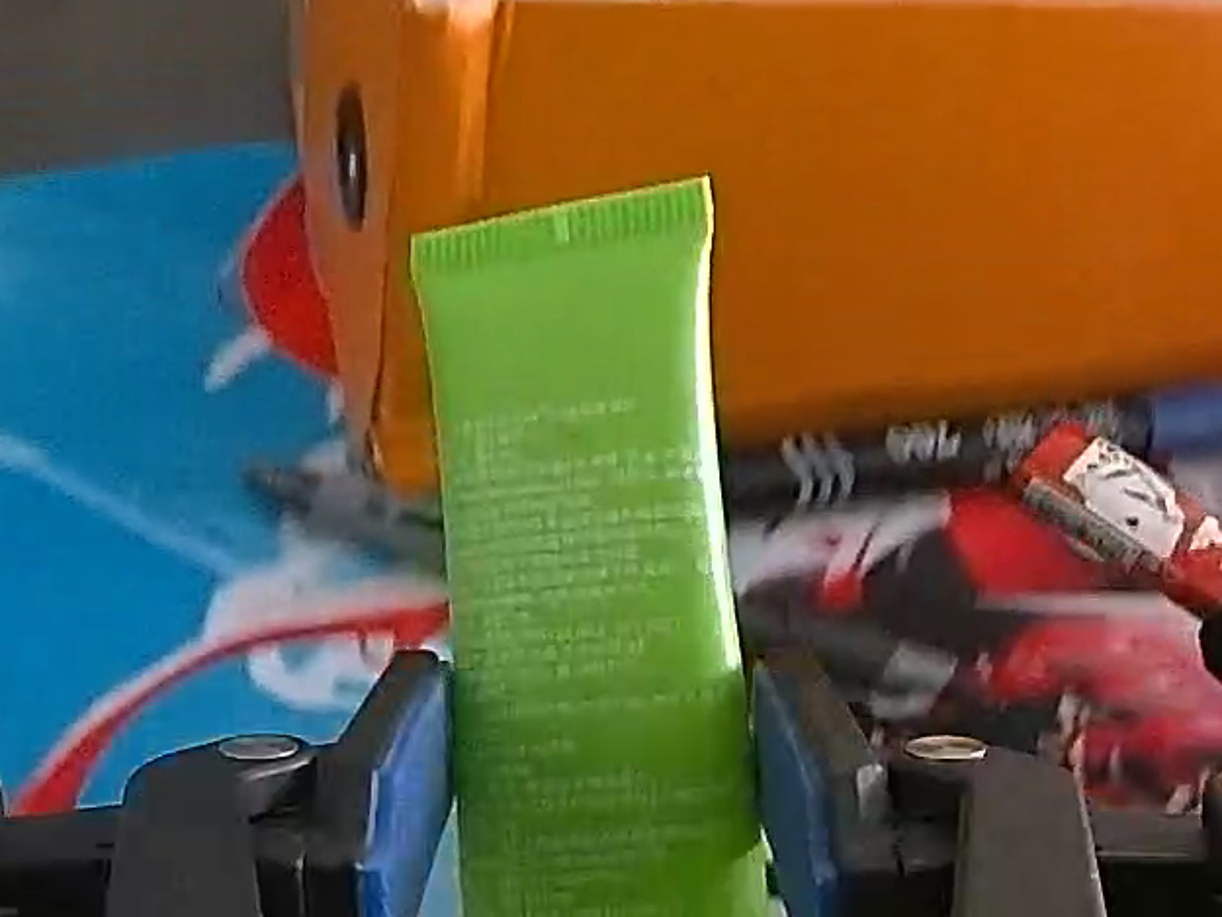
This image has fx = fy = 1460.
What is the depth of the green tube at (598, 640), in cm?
13.3
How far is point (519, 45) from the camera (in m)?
0.22
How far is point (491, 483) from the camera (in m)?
0.13
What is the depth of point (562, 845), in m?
0.13
